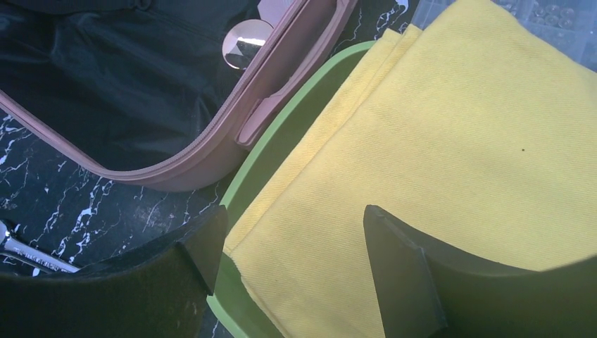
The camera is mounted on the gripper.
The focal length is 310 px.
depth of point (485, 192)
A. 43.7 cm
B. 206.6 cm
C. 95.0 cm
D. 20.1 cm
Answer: D
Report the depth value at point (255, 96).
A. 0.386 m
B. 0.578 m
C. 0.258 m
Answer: C
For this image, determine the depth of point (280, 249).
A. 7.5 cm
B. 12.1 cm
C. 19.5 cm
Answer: C
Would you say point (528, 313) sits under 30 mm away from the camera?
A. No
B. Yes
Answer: A
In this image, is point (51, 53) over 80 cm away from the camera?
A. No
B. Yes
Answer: A
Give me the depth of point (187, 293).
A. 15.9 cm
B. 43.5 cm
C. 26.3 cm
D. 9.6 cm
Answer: D
